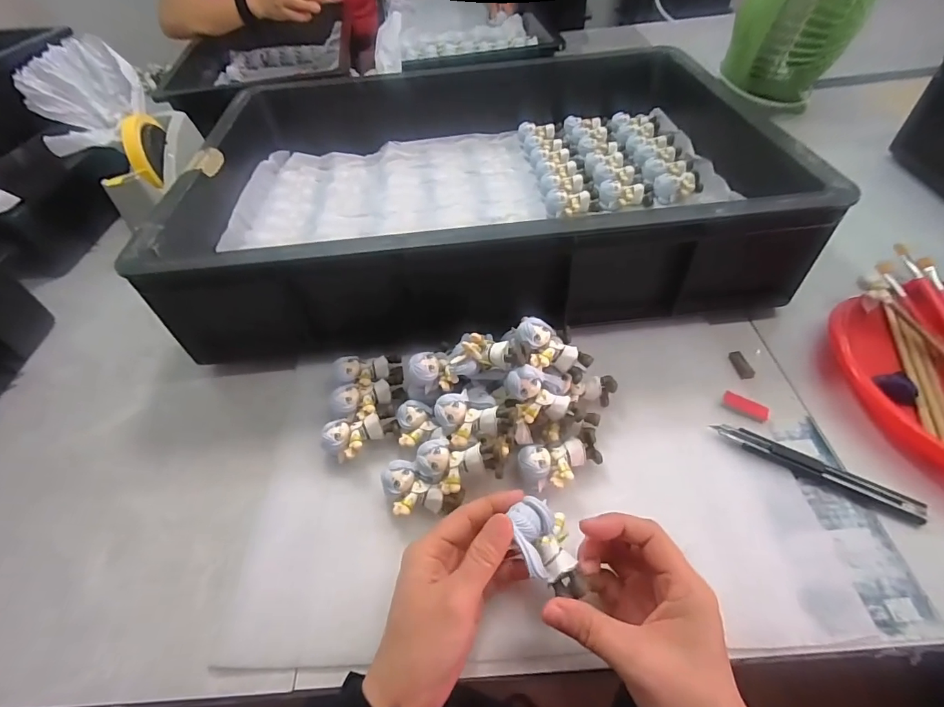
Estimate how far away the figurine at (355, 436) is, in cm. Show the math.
Edge pixels: (332, 458), (393, 417)
Physical span across the view ~ 6.0 cm
Span in pixels = sqrt((393 - 332)**2 + (458 - 417)**2) = 73 px
Focal length ~ 440 px
Distance = focal length * physical span / span in pixels = 440 * 6.0 / 73 = 36.2 cm
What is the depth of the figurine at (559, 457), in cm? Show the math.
Edge pixels: (519, 475), (599, 451)
Physical span across the view ~ 6.3 cm
Span in pixels = sqrt((599 - 519)**2 + (475 - 451)**2) = 84 px
Distance = focal length * physical span / span in pixels = 440 * 6.3 / 84 = 33.0 cm
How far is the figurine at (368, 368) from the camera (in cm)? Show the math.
Edge pixels: (332, 370), (402, 370)
Physical span across the view ~ 6.4 cm
Span in pixels = 402 - 332 = 70 px
Distance = focal length * physical span / span in pixels = 440 * 6.4 / 70 = 40.2 cm
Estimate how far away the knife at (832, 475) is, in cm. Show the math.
Edge pixels: (709, 426), (927, 517)
Physical span across the view ~ 17.7 cm
Span in pixels = sqrt((927 - 709)**2 + (517 - 426)**2) = 236 px
Distance = focal length * physical span / span in pixels = 440 * 17.7 / 236 = 33.0 cm
